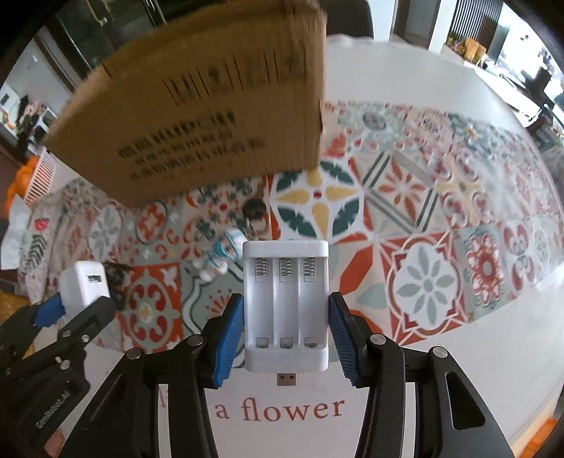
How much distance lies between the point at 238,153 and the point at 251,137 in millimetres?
22

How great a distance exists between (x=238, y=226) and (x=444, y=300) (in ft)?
0.686

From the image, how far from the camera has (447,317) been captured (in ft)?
0.506

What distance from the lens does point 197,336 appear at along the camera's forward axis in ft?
0.261

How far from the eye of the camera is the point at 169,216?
0.687ft

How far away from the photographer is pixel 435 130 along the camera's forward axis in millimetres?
216

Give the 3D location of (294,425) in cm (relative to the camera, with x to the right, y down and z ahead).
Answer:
(0.8, 16.2, 14.1)

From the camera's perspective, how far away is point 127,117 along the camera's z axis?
10.0 centimetres

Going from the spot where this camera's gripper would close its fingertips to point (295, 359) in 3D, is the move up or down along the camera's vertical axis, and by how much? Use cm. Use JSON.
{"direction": "down", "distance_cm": 2.9}

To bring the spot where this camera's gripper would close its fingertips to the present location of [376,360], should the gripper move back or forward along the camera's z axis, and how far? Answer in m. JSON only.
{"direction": "back", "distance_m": 0.061}

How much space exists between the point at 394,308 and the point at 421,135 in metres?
0.216

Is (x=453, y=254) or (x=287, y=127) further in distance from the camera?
(x=453, y=254)

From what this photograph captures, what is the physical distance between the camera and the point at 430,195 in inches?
7.48

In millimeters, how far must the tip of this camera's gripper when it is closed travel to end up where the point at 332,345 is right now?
64

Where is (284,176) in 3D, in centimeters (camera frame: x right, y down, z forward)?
(0.0, -6.6, 20.9)

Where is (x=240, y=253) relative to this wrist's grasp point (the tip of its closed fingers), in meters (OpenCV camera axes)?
(-0.036, -0.028, 0.040)

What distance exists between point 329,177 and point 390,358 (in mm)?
176

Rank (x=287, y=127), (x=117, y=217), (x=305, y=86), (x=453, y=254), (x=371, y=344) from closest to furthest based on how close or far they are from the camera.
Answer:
(x=371, y=344) < (x=305, y=86) < (x=287, y=127) < (x=453, y=254) < (x=117, y=217)

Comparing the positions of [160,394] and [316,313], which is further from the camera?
[160,394]

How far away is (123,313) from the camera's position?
7.20 inches

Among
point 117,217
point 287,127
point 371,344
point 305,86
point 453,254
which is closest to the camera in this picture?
point 371,344

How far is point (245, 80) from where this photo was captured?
0.326ft

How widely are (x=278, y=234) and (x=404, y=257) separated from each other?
0.382 ft

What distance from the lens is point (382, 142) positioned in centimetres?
21.3

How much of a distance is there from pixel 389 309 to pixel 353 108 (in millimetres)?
241

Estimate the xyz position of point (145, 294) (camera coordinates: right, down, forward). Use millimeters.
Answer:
(-145, 54, 187)

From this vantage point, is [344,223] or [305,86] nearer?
[305,86]
